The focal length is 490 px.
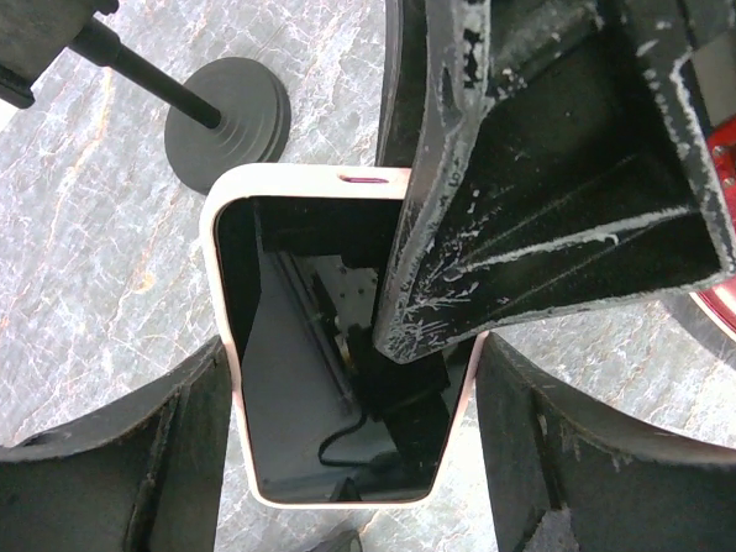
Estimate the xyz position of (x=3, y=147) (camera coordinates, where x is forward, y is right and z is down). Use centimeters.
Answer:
(49.8, -37.8, -13.3)

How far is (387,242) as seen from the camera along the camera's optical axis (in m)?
0.114

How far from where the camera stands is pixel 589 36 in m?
0.063

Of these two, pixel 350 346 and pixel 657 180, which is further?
pixel 350 346

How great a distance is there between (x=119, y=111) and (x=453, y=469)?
16.34 inches

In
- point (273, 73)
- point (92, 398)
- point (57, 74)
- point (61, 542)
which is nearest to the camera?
point (61, 542)

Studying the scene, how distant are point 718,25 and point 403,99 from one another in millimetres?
62

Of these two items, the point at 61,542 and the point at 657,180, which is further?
the point at 657,180

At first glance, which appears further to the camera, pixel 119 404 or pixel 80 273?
pixel 80 273

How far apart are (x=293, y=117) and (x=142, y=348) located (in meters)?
0.222

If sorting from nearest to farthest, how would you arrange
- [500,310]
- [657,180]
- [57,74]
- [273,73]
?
[657,180], [500,310], [273,73], [57,74]

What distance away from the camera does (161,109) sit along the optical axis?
1.386ft

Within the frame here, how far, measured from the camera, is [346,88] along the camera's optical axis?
14.05 inches

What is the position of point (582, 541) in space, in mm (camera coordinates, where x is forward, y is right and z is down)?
(76, 34, 43)

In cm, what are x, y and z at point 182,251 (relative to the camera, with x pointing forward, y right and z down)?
(39.2, -15.1, -2.0)

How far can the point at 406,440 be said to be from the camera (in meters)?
0.161

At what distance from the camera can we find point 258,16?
0.396m

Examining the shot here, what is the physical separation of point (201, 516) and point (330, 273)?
6.4cm

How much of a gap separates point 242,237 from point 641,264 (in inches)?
3.37

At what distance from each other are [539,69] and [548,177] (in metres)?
0.025

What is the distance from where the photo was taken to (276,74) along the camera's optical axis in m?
0.382

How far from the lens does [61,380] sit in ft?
1.389

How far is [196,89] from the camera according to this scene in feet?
1.270
